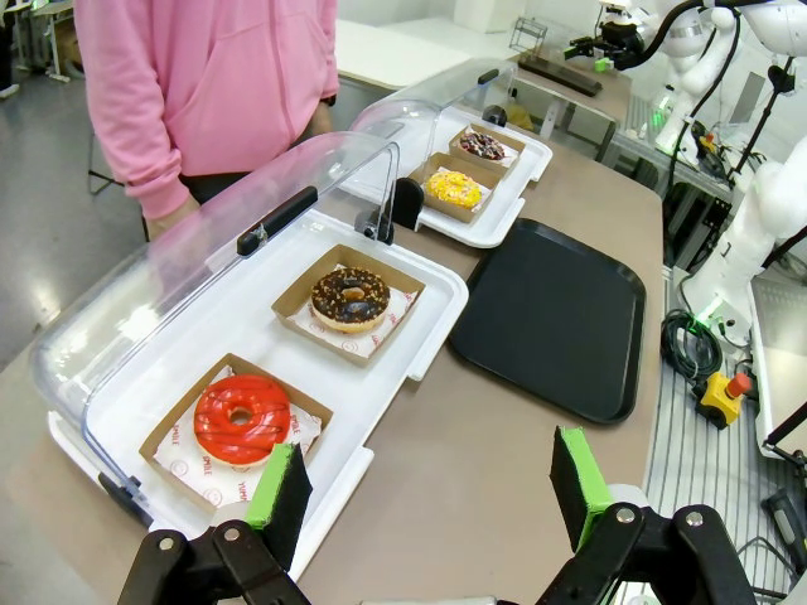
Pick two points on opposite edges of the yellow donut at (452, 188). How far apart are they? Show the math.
Real span ≈ 9.1 cm
Edges: (429, 179), (480, 196)
Span in pixels = √((480 − 429)² + (196 − 179)²) = 54 px
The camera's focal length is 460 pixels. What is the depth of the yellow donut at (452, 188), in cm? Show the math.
Distance = focal length × real span ÷ span in pixels = 460 × 9.1 ÷ 54 = 77.5 cm
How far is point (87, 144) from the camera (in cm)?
224.5
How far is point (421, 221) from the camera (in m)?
0.683
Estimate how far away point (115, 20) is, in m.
0.387
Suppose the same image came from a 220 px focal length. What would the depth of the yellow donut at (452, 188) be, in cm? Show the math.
Distance = focal length × real span ÷ span in pixels = 220 × 9.1 ÷ 54 = 37.1 cm
